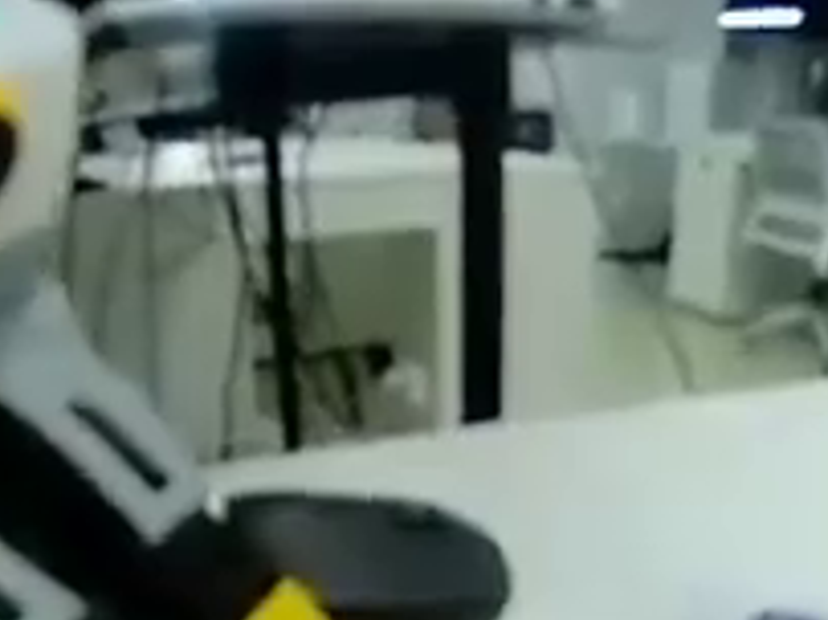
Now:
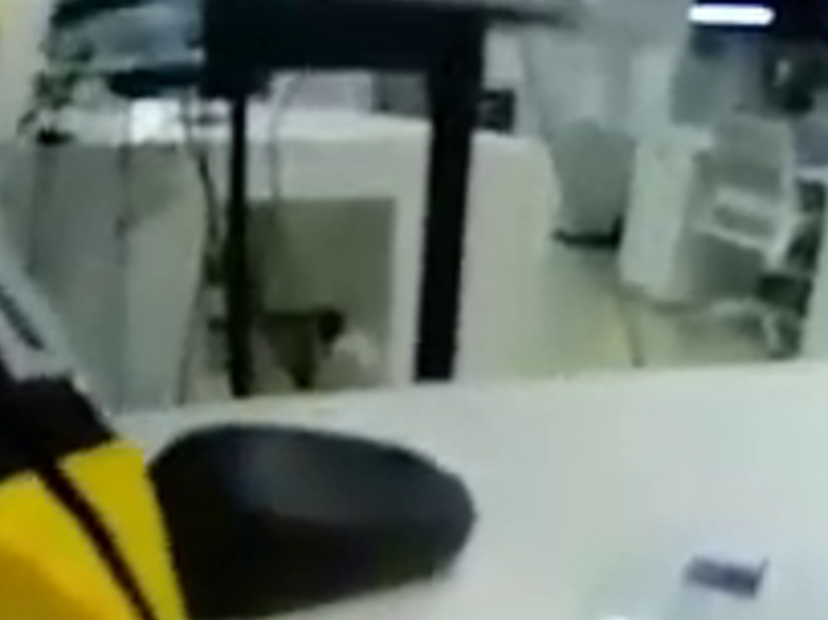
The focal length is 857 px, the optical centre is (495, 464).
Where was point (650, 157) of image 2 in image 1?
[693, 168]
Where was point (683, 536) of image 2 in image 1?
[731, 590]
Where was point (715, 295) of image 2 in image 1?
[768, 304]
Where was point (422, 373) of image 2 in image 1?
[469, 411]
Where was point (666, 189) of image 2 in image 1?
[712, 200]
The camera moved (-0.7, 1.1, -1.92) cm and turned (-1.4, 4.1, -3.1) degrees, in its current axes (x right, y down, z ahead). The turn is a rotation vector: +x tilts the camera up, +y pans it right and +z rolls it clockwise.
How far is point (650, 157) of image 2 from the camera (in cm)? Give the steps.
In image 1: (693, 168)
Lens distortion: too large to triangulate
Estimated depth ≈ 346.8 cm
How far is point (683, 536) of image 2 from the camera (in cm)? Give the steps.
In image 1: (731, 590)
Lens distortion: too large to triangulate
Estimated depth ≈ 27.7 cm
